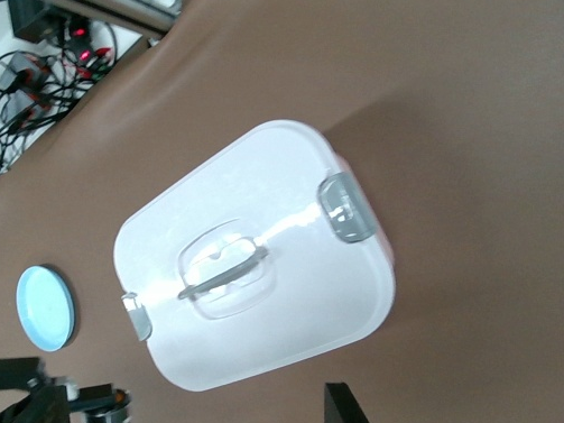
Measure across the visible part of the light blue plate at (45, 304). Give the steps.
Actual span ≈ 18.0 cm
Edge pixels: (45, 268), (45, 350)
Span in the image = 350 − 268 = 82 px
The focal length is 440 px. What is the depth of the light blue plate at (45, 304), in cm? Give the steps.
Depth = focal length × actual span / span in the image = 440 × 18.0 / 82 = 96.6 cm
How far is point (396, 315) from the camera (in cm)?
54.3
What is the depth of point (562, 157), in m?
0.435
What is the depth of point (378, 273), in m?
0.399
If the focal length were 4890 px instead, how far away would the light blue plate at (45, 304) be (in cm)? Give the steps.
Depth = focal length × actual span / span in the image = 4890 × 18.0 / 82 = 1073.4 cm
